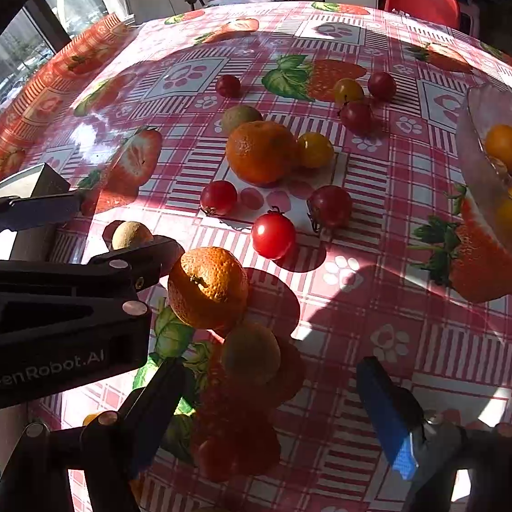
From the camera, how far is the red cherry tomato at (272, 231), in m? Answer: 0.126 metres from the camera.
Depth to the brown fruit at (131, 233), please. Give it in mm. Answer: 135 millimetres or so.
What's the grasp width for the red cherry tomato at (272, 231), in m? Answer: Best guess: 0.021 metres.
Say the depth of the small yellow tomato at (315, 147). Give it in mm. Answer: 138 millimetres, roughly.
